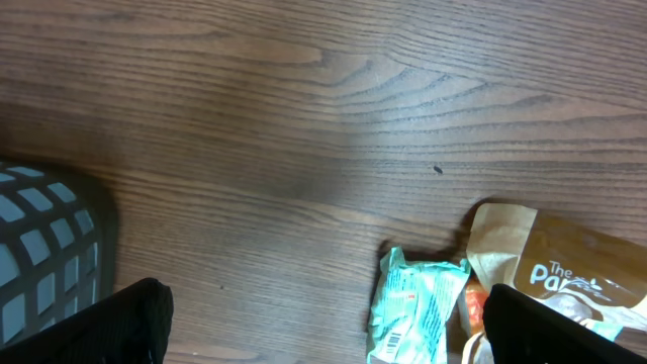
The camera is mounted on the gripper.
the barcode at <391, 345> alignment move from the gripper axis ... 59 millimeters to the right; 182 millimeters down
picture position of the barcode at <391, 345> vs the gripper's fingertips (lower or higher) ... lower
